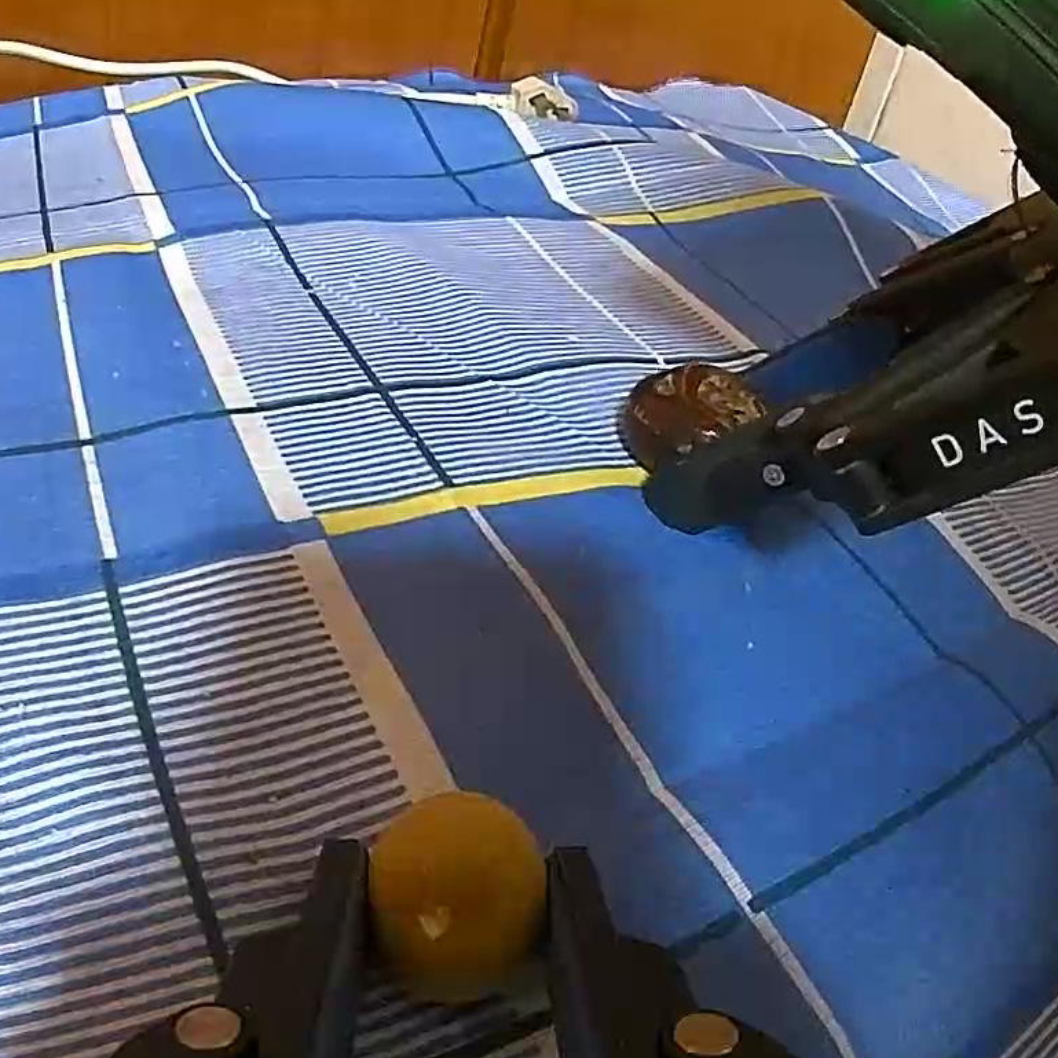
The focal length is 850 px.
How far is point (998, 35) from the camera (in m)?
0.083
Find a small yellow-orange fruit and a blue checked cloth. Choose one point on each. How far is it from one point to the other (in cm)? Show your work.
Small yellow-orange fruit: pixel (458, 905), depth ≈ 10.7 cm
Blue checked cloth: pixel (128, 460), depth ≈ 18.3 cm
Offset across the image ≈ 10.8 cm
Depth offset = 18.3 - 10.7 = 7.6 cm
Straight-line distance = √(offset across the image² + depth offset²) = √(10.8² + 7.6²) = 13.2 cm
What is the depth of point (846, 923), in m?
0.129
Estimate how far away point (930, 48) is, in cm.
9.1
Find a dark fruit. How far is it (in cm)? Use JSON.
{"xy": [689, 406], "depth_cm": 19.8}
